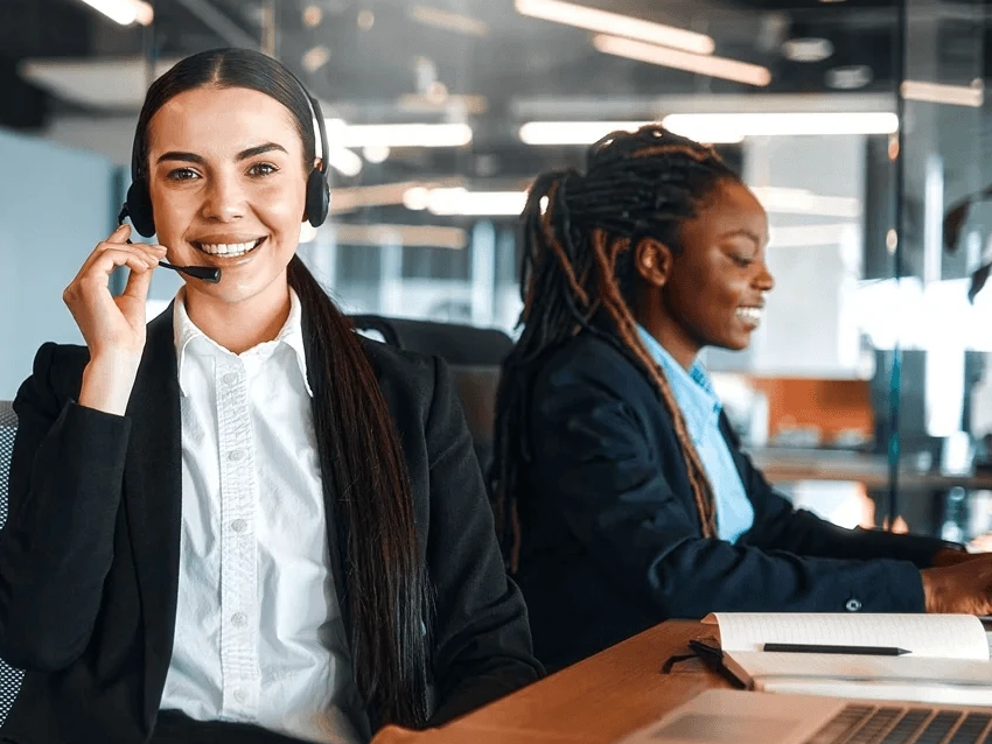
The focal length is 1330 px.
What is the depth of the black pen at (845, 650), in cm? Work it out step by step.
Opposite edges: (762, 647), (911, 652)
Real size parallel to the image plane ~ 14.0 cm
Size in the image = sqrt((911 - 762)**2 + (652 - 647)**2) = 149 px
Distance = focal length * real size / size in the image = 1330 * 14.0 / 149 = 125.0 cm
